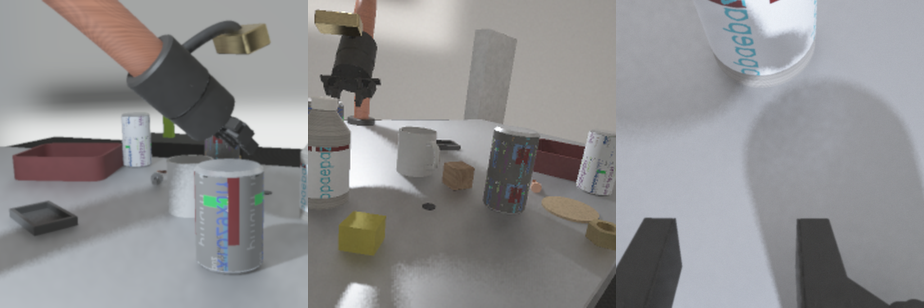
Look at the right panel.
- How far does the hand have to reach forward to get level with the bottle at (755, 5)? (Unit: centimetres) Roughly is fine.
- Roughly 11cm
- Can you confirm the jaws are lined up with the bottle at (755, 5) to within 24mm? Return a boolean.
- False
